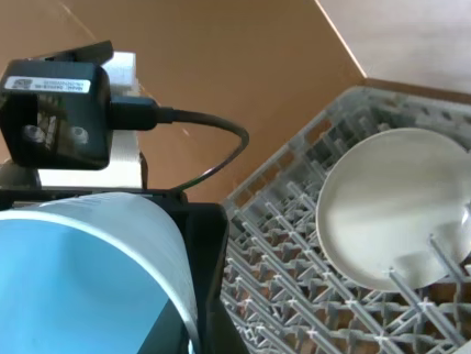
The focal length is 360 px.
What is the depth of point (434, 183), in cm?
40.6
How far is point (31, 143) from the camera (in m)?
0.159
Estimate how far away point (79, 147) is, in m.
0.161
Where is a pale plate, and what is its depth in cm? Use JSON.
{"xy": [403, 180], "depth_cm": 40.7}
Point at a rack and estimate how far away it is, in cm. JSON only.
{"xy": [327, 329], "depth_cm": 46.6}
